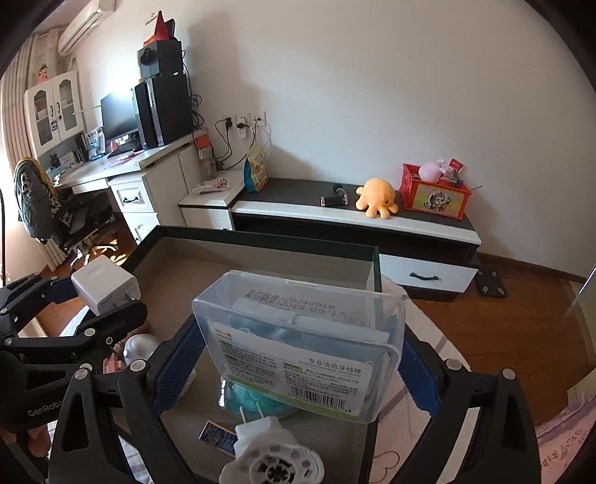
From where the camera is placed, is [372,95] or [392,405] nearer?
[392,405]

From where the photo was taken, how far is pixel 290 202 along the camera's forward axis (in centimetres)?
103.2

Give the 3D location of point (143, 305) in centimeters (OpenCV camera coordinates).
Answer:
(-9.7, 3.3, 12.2)

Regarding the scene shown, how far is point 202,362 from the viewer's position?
0.189 metres

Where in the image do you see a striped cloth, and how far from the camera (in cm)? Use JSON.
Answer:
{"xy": [440, 335], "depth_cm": 19.7}

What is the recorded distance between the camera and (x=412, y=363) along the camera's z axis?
3.04 inches

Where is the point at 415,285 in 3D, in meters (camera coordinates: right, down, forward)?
(0.606, 0.153, 1.029)

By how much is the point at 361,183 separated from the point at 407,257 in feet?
1.601

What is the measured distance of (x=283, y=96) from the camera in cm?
94.8

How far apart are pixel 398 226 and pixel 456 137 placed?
2.075 ft

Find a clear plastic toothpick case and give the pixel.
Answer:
(298, 346)

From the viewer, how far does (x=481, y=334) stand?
853 mm

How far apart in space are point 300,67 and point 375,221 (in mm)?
822

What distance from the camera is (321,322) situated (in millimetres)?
79

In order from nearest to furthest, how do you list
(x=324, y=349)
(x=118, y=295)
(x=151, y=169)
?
(x=324, y=349) < (x=118, y=295) < (x=151, y=169)

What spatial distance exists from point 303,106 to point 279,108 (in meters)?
0.121

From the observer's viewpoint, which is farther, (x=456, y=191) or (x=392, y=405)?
(x=456, y=191)

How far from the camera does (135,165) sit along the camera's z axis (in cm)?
74.1

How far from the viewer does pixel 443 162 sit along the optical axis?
0.854m
